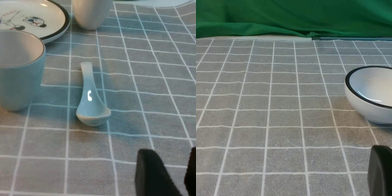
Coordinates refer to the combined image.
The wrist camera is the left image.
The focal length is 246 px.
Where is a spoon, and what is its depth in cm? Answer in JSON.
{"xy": [90, 100], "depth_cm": 31.6}
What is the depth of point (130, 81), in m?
0.369
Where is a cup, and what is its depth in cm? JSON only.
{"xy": [8, 67], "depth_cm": 23.7}
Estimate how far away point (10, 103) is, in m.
0.279
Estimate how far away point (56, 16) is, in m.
0.463
